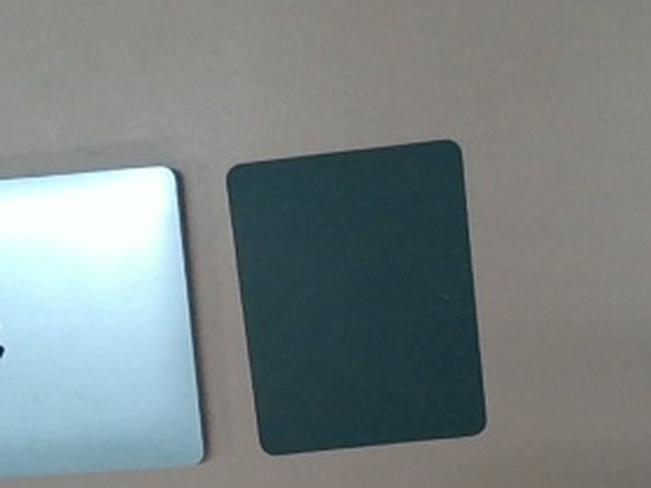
Query: If I'm looking through this camera, how far away is the surface at (129,377) in mm? Format: JSON
Result: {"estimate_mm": 646}
Query: I'd like the distance from the camera to the surface at (229,423). Give it in mm. Format: JSON
Result: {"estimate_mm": 648}
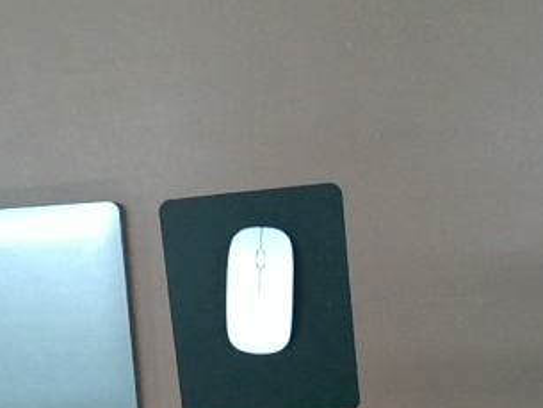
Query: If I'm looking through this camera, how far away is the surface at (189,139) in mm? Format: JSON
Result: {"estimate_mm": 626}
Query: I'd like the distance from the camera to the mouse seen at (259,291). Give it in mm. Format: JSON
Result: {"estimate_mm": 606}
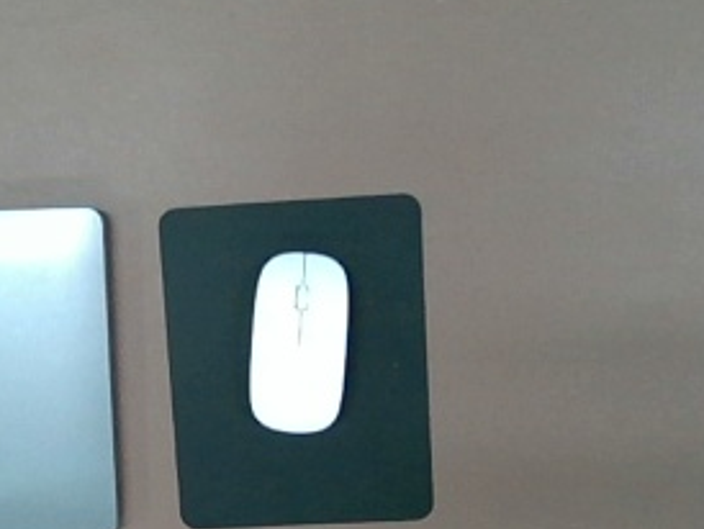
Query: If I'm looking through this camera, how far away is the surface at (396,401) in mm? Format: JSON
Result: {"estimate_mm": 637}
Query: I'd like the distance from the camera to the white mouse seen at (299,345). Give it in mm. Format: JSON
Result: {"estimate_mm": 617}
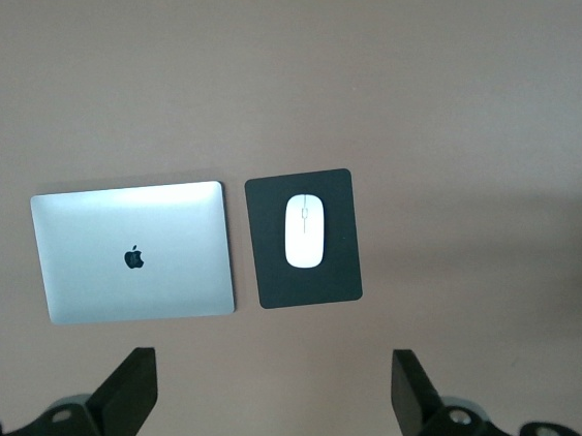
Query: If I'm looking through this camera, how far away is the mouse seen at (305,230) in mm? Format: JSON
Result: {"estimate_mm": 611}
Query: I'd like the distance from the camera to the surface at (379,292). Give it in mm. Format: JSON
Result: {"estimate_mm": 636}
